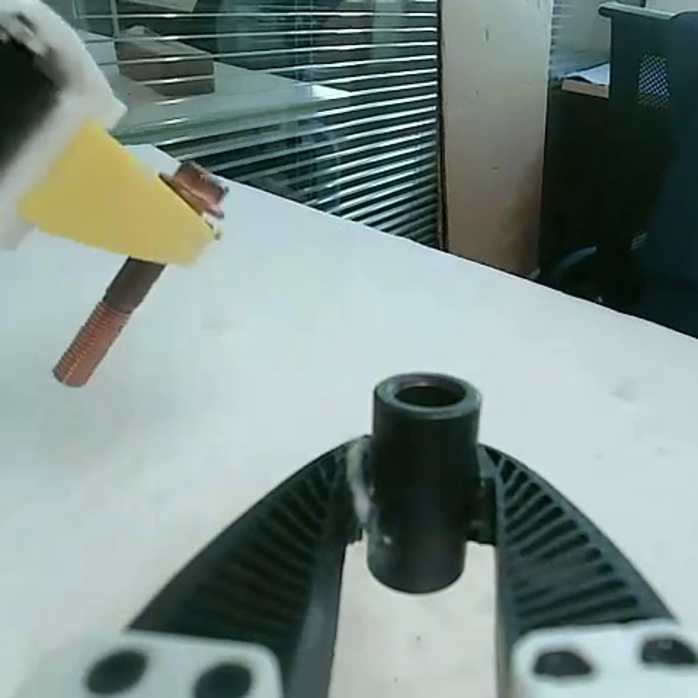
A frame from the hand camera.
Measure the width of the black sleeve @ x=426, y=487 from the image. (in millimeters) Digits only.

24

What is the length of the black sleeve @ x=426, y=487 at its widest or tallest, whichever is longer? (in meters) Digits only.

0.042

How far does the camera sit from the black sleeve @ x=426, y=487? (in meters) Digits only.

0.117

